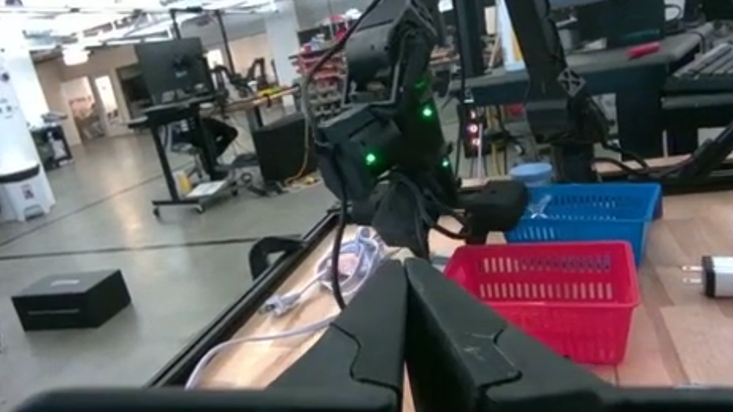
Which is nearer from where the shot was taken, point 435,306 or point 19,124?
point 435,306

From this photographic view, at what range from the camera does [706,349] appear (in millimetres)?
377

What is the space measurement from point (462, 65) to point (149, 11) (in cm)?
475.0

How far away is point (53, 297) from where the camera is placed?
267.3 centimetres

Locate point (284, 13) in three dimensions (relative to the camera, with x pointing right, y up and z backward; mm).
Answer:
(-829, 1949, -5106)

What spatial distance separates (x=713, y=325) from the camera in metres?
0.40

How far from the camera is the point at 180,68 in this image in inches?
150.94

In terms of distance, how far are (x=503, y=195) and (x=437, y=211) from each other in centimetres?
6.8

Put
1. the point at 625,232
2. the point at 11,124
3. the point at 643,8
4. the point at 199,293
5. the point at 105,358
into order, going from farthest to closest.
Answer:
the point at 11,124, the point at 199,293, the point at 105,358, the point at 643,8, the point at 625,232

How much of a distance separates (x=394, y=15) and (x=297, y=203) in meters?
3.57

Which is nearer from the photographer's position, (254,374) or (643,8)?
(254,374)

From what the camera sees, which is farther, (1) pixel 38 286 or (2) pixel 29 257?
(2) pixel 29 257

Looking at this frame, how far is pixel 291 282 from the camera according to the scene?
24.96 inches

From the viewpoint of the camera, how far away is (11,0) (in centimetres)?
451.5

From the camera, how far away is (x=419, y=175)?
0.49 m

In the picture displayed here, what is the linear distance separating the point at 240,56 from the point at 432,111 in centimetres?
515.0

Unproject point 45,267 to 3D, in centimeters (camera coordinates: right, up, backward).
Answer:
(-233.8, -44.4, -368.2)

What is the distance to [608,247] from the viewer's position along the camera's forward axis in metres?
0.45

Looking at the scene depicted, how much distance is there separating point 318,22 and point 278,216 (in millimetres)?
2366

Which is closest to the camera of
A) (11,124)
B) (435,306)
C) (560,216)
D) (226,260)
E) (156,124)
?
(435,306)

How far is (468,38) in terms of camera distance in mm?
1143

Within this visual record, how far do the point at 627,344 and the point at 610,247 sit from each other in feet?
0.27

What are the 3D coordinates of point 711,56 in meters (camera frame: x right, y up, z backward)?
(0.689, 0.300, -1.020)
